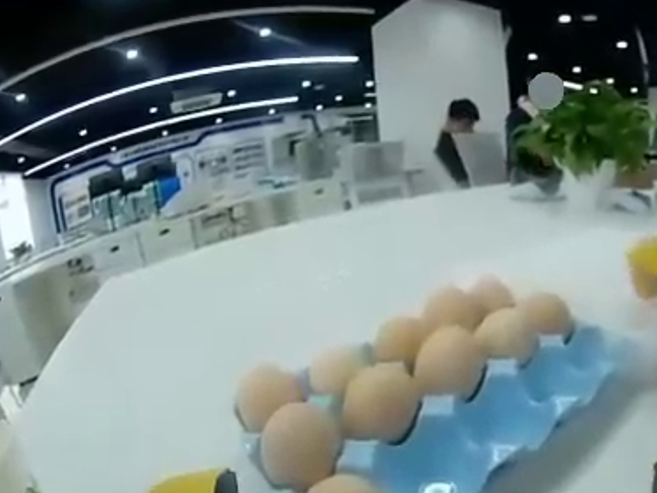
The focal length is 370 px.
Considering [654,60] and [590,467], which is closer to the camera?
[590,467]

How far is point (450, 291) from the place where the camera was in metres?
0.262

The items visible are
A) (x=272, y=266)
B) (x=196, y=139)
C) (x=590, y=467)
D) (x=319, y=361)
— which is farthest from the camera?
(x=196, y=139)

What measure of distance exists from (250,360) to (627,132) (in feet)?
3.021

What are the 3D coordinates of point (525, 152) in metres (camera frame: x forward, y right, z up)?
(0.912, 0.527, 0.279)

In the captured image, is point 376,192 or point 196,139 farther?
point 196,139

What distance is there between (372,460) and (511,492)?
76 mm

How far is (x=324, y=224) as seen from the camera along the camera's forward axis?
97.9 cm

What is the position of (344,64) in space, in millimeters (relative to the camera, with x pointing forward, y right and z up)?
(5306, 74, 2799)

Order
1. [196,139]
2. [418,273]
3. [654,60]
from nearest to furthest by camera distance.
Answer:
[418,273]
[654,60]
[196,139]

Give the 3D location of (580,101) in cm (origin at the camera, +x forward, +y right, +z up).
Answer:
(70.7, 57.1, 38.2)

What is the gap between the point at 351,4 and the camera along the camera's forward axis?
367.0 cm

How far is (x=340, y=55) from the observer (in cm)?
491.4

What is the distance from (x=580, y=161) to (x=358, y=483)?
87.7cm

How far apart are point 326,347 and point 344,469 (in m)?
0.197

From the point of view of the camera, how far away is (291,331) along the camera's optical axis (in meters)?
0.390

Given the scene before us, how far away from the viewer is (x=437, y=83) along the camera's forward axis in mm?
3321

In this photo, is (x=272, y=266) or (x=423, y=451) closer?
(x=423, y=451)

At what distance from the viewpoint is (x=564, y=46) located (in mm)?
3835

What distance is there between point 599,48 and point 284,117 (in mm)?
4813

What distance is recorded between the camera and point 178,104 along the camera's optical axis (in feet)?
17.913

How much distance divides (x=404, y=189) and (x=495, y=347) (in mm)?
3120

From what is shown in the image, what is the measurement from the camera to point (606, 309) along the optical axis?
0.958 feet
